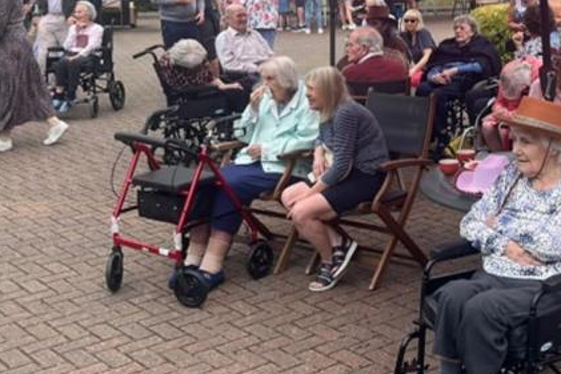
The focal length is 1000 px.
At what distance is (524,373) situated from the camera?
3505 mm

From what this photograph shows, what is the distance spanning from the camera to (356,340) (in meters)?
4.99

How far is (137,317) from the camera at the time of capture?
548cm

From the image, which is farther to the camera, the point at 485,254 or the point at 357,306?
the point at 357,306

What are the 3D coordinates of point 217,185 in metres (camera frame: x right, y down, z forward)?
(-0.35, -0.01, 5.82)

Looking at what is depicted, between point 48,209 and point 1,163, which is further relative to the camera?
point 1,163

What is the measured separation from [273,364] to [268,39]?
752cm

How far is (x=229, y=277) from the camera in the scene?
6043 millimetres

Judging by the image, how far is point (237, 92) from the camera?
8863 mm

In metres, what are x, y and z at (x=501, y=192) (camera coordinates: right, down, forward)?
(0.91, 0.02, 4.06)

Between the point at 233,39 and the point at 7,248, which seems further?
the point at 233,39

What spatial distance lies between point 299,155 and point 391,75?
88.7 inches

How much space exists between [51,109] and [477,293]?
722 centimetres

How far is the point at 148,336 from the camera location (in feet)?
17.1

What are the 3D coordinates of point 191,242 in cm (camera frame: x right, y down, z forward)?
(-51, 32, 596)

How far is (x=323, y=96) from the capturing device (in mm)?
5781

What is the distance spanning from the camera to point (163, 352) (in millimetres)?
5002

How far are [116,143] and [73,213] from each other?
2.65m

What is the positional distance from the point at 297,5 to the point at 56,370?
19847 mm

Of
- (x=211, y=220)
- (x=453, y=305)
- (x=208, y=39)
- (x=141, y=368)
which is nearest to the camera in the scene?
(x=453, y=305)

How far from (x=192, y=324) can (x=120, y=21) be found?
19.4 m

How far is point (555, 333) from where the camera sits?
3.53 meters

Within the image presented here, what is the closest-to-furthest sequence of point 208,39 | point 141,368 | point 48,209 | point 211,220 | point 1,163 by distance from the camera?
point 141,368, point 211,220, point 48,209, point 1,163, point 208,39
